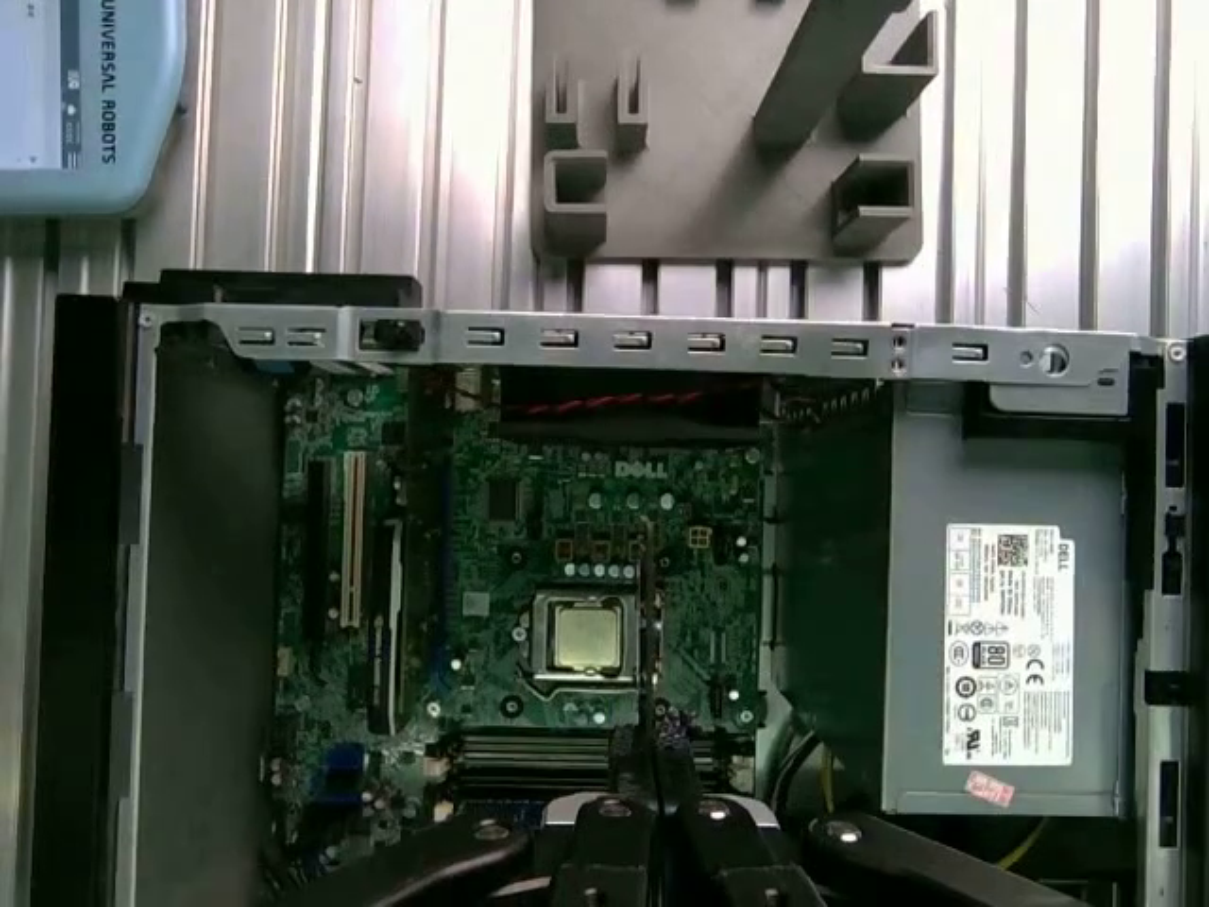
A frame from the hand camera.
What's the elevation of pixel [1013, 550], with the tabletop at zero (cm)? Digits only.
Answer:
15.3
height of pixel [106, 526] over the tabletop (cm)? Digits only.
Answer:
16.9
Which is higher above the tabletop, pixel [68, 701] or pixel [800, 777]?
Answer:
pixel [68, 701]
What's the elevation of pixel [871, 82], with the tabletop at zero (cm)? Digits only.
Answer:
3.7
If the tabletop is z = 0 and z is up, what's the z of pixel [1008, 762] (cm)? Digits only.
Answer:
15.3
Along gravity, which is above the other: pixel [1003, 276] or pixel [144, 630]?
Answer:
pixel [144, 630]
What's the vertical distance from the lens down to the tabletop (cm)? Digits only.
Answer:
39.3
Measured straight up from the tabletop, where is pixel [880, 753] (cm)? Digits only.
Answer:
14.9
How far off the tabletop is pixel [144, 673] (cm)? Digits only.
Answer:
16.0
